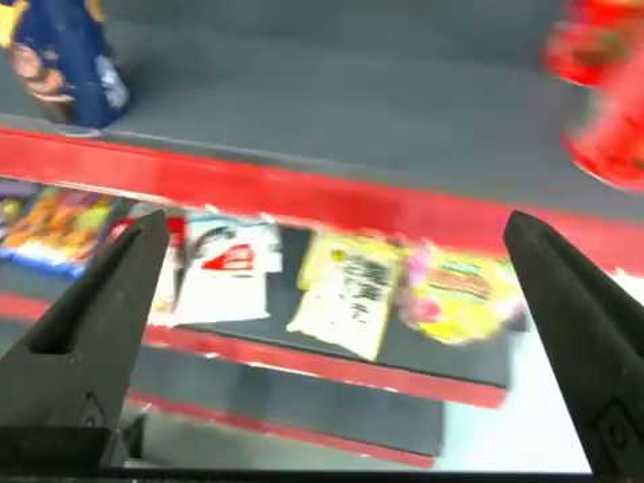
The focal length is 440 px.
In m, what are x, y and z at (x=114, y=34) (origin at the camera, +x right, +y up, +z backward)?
(-0.188, 0.189, -0.391)

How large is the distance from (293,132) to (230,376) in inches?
32.99

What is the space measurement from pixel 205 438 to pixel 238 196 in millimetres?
919

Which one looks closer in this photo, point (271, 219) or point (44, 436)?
point (44, 436)

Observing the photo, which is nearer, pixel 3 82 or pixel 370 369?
pixel 3 82

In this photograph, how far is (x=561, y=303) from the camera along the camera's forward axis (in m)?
0.103

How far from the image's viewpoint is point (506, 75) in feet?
1.209

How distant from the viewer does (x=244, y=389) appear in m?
1.021

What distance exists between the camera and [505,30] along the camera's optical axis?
406 millimetres

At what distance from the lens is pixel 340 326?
2.183 feet

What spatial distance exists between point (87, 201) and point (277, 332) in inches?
15.94

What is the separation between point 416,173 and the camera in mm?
304

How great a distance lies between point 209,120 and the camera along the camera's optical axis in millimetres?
326

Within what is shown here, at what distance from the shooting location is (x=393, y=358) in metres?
0.664

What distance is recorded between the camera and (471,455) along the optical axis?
3.436 feet

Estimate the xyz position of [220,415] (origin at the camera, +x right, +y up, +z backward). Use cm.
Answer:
(-23.2, -40.0, -99.8)

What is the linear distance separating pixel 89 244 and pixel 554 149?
0.679 metres

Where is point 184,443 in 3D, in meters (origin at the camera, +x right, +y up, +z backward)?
(-0.334, -0.493, -1.053)

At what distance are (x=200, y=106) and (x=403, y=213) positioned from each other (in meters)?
0.174

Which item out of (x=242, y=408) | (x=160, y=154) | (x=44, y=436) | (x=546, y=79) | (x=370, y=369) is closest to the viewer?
(x=44, y=436)

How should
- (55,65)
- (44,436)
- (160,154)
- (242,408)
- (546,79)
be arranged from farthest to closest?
1. (242,408)
2. (546,79)
3. (160,154)
4. (55,65)
5. (44,436)

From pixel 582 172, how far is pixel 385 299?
0.411 m
